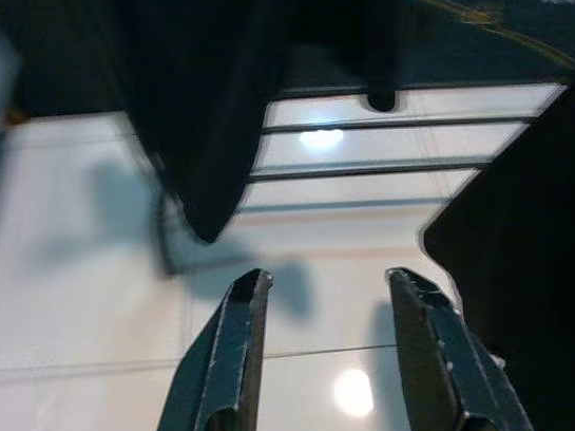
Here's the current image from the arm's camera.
(1) Give the depth of the surface at (39,235) relative to the camera. (in centimetres) Digits only.
Solution: 93.9
(2) Need depth of the surface at (22,305) from the camera. (in centimetres) Digits only.
Solution: 86.3
(3) Quick check: how far is the surface at (39,235) from the surface at (430,148) (centimetres)? Digits only.
Solution: 88.5
(4) the depth at the surface at (160,283) (centimetres)? Digits only.
Solution: 86.3
